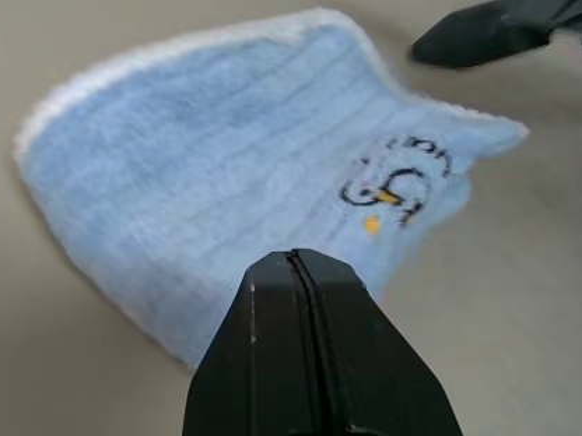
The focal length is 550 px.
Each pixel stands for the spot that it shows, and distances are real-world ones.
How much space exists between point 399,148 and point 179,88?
0.298 feet

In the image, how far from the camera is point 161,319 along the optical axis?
153 millimetres

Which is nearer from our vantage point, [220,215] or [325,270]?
[325,270]

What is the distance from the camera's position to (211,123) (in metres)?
0.206

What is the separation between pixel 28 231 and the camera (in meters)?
0.162

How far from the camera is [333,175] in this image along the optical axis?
0.210 m

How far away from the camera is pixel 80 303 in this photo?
0.497ft

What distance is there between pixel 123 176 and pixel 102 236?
2.5 cm

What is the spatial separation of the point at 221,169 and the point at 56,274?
68 mm

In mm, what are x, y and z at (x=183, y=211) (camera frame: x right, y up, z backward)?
(-35, 2, -177)

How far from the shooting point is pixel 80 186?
0.570 feet

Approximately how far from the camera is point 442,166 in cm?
23.2

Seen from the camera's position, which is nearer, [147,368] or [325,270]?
[325,270]

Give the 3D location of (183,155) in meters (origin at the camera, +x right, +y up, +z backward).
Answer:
(-0.038, 0.022, -0.193)

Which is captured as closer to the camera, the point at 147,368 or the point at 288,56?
the point at 147,368

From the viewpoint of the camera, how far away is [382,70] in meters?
0.263

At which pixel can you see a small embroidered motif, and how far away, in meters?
(391, 185), 0.213 meters
